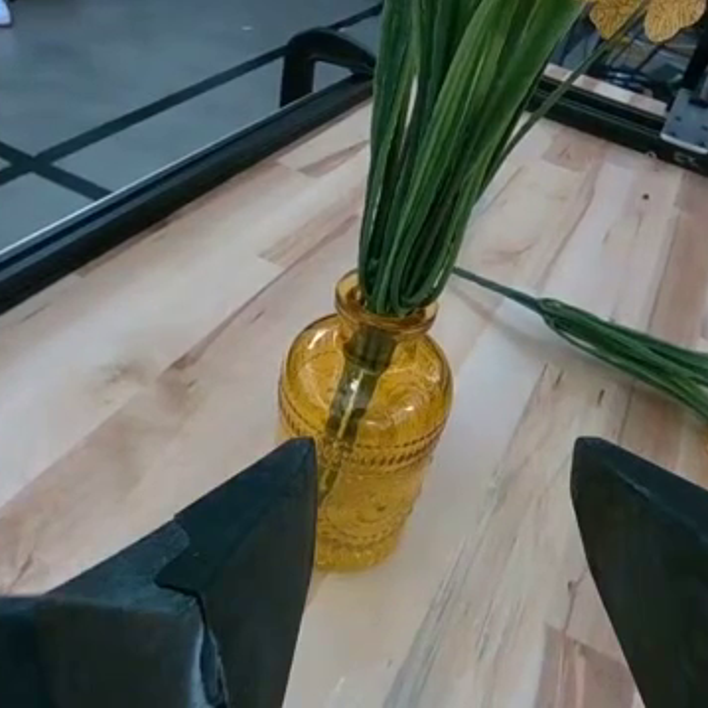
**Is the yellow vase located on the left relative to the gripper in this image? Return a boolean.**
True

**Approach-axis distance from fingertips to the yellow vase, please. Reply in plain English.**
That'd be 10.0 cm.

